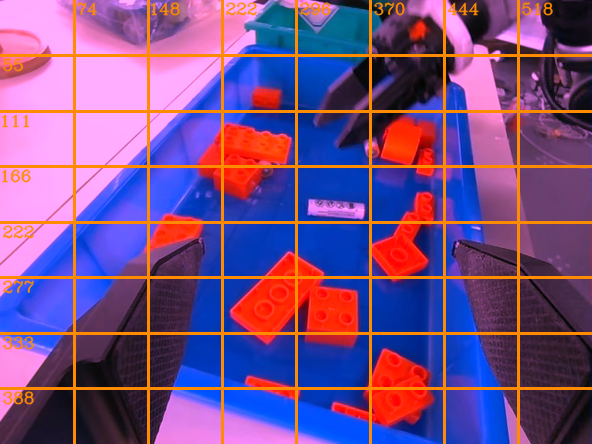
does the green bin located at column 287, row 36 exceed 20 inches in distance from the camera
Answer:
no
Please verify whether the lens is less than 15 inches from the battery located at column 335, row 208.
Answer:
yes
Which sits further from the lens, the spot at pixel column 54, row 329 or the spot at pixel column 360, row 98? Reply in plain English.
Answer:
The spot at pixel column 360, row 98 is further away.
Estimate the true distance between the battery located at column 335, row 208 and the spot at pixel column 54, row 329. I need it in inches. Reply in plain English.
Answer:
Approximately 7.9 inches.
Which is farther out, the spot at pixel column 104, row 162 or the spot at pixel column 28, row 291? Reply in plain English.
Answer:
It would be the spot at pixel column 104, row 162.
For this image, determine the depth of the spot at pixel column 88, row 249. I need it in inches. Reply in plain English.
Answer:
I'd estimate 8.3 inches.
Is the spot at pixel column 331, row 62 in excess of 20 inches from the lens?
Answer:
no
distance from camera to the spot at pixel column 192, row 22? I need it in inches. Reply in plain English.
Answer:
23.3 inches or so.
